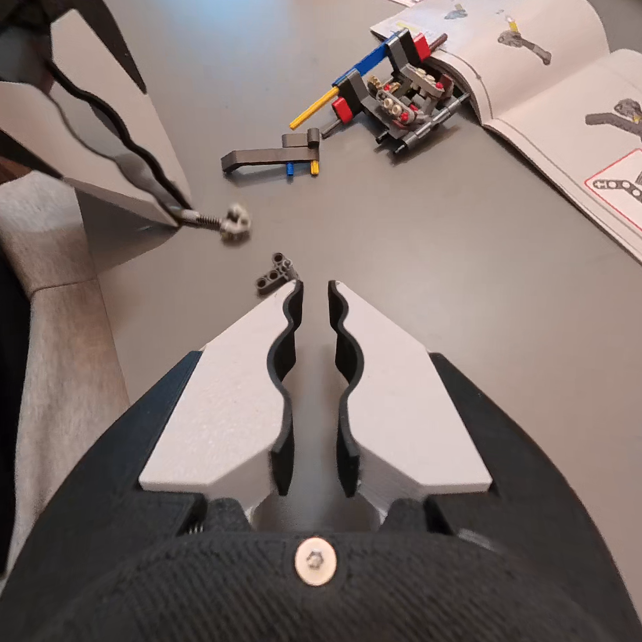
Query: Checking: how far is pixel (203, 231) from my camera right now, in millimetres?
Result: 223
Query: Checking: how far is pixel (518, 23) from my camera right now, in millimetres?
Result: 229
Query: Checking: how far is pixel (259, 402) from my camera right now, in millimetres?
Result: 79
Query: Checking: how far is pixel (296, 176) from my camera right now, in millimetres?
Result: 230
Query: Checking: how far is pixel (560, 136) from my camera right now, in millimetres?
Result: 213
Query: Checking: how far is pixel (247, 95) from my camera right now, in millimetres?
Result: 263
